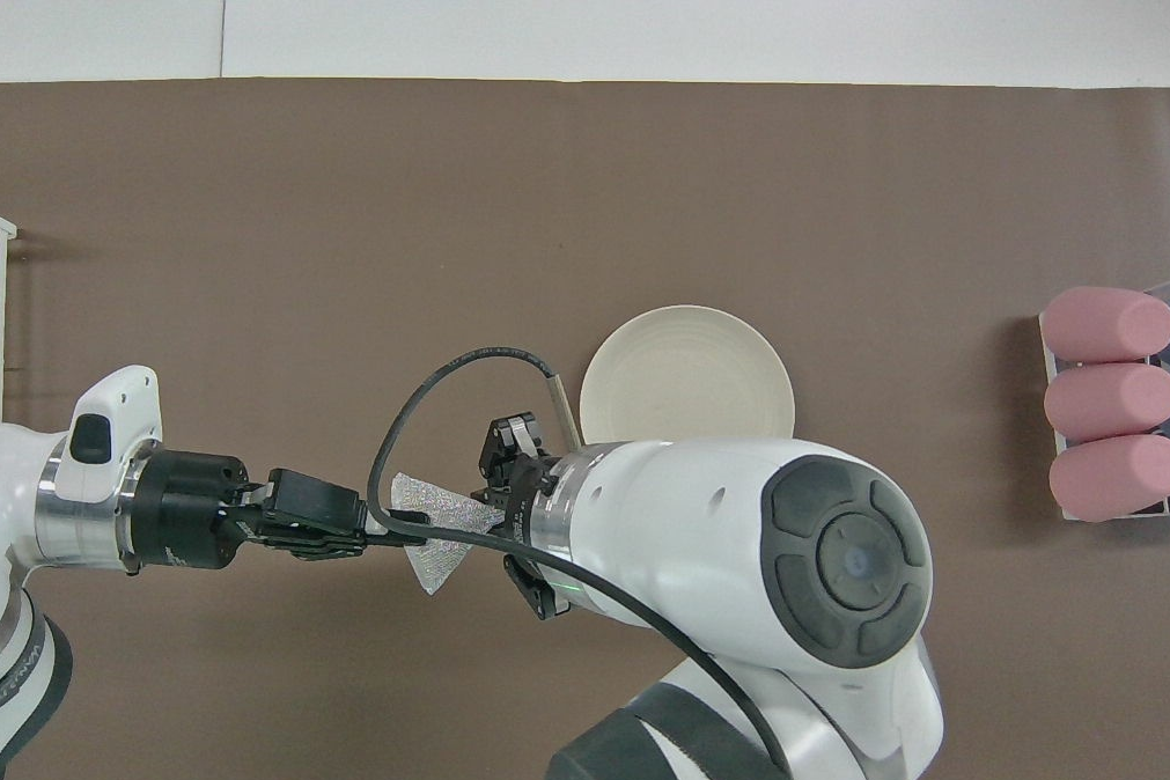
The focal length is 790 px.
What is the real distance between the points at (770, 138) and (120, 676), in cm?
90.4
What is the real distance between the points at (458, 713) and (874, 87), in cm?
82.6
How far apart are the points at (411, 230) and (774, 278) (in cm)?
40.7
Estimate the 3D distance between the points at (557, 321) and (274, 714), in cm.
50.9
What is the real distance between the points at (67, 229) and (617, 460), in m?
0.804
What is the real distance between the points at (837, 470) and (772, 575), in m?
0.045
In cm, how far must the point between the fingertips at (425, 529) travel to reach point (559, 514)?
18.4
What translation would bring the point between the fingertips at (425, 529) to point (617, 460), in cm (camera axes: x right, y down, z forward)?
11.5, -5.6, -17.0
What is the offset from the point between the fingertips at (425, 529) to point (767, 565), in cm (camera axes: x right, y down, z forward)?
15.4, -2.8, -27.7
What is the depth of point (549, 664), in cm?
83.0
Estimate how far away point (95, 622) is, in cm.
82.9
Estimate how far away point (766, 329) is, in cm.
86.7
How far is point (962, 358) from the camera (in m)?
0.869
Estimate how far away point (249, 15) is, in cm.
91.5
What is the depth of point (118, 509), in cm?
48.2
